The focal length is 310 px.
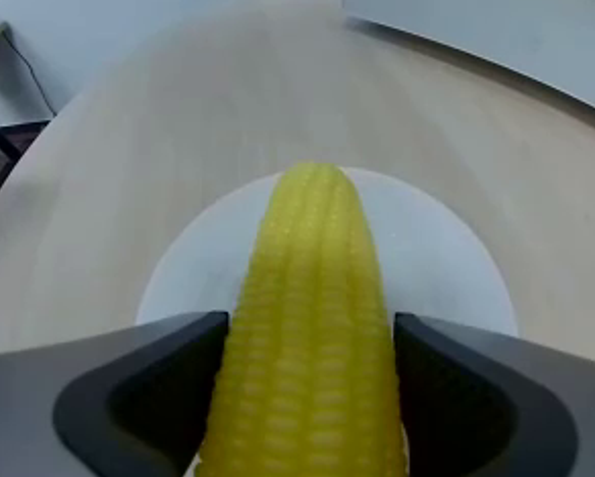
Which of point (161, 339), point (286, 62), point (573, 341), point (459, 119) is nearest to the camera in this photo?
point (161, 339)

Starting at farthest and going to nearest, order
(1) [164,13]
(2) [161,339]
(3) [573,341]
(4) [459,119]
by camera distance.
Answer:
(1) [164,13]
(4) [459,119]
(3) [573,341]
(2) [161,339]

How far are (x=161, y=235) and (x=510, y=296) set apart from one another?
0.175 metres

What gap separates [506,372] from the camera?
5.3 cm

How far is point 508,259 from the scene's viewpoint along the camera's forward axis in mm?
127

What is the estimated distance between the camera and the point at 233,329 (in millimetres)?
97

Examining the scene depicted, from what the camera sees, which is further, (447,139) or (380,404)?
(447,139)

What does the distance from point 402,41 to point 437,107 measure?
0.324ft

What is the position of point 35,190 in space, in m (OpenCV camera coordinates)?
(-0.210, -0.028, 0.205)

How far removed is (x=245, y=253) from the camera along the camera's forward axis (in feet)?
0.475

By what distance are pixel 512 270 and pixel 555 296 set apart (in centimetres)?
2.3

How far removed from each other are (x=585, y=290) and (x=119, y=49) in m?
1.577

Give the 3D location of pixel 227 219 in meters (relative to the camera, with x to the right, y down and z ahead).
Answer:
(-0.035, -0.009, 0.153)

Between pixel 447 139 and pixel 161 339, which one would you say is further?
pixel 447 139

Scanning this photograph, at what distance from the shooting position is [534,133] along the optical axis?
15.6 centimetres

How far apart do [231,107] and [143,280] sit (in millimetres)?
138

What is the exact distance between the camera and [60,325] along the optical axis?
0.148 meters

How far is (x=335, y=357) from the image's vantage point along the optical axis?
0.084 m

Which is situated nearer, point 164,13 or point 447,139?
point 447,139

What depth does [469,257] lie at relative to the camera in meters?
0.123

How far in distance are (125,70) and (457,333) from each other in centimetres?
37.7

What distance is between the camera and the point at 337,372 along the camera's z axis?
0.267 feet

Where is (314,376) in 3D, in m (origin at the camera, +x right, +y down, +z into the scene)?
(0.004, 0.036, 0.080)
